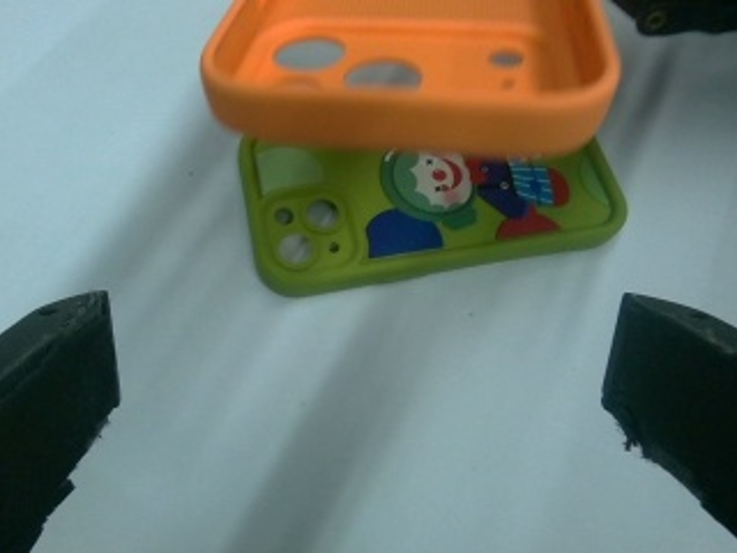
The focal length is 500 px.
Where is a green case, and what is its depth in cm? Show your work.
Position in the image: (367, 217)
Opposite edges: (249, 216), (625, 216)
Size in pixels = 625 - 249 = 376 px
Actual size: about 14.9 cm
Distance from the camera = focal length * actual size / size in pixels = 500 * 14.9 / 376 = 19.8 cm
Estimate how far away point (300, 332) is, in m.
0.185
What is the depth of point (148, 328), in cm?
18.1
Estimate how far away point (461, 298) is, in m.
0.194
